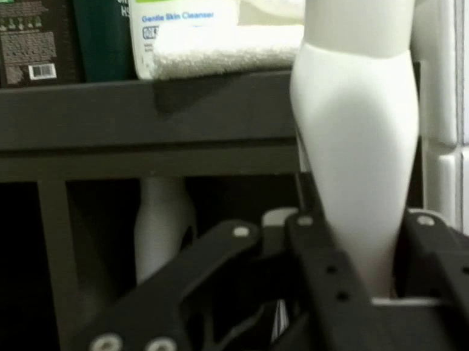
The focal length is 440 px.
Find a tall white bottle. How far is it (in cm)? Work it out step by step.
Pixel: (353, 89)
Edge pixels: (295, 118), (417, 117)
Span in pixels = √((417 − 295)² + (118 − 117)²) = 122 px
Actual span ≈ 3.6 cm
Depth = focal length × actual span ÷ span in pixels = 440 × 3.6 ÷ 122 = 13.0 cm
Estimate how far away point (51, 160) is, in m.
0.277
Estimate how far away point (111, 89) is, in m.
0.261
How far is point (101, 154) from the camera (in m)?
0.271
